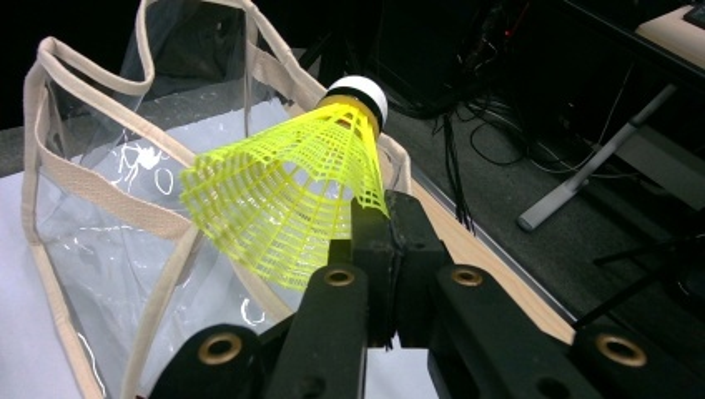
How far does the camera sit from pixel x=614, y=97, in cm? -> About 143.0 centimetres from the camera.
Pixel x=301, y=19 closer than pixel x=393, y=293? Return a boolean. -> False
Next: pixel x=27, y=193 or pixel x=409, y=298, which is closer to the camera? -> Closer: pixel x=409, y=298
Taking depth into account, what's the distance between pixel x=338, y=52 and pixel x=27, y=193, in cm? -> I get 122.1 centimetres.
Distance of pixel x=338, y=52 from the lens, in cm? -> Maybe 136.2 centimetres.
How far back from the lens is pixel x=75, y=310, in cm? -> It's roughly 30.3 centimetres from the lens.
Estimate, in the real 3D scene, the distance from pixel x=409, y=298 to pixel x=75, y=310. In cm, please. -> They're about 34.0 centimetres apart.
